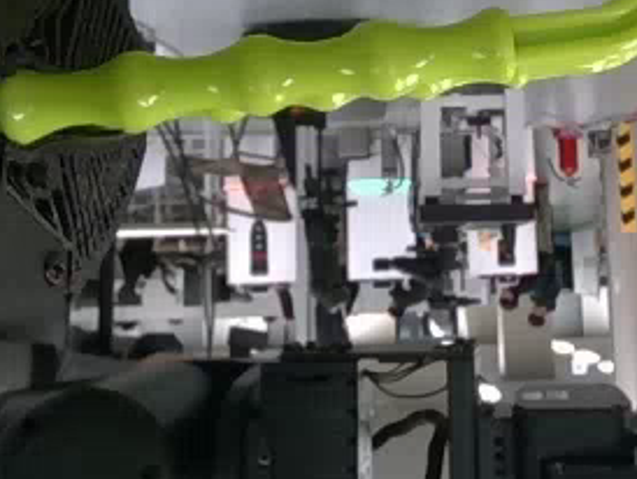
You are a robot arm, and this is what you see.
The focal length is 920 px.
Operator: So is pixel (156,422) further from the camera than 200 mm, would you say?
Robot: yes
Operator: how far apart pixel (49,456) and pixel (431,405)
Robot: 152 mm
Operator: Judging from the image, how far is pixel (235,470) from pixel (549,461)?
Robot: 135 mm
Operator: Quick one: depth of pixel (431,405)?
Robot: 405 mm
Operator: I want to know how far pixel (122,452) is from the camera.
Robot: 380 mm
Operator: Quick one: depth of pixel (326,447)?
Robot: 406 mm
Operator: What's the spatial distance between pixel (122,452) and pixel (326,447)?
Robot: 83 mm
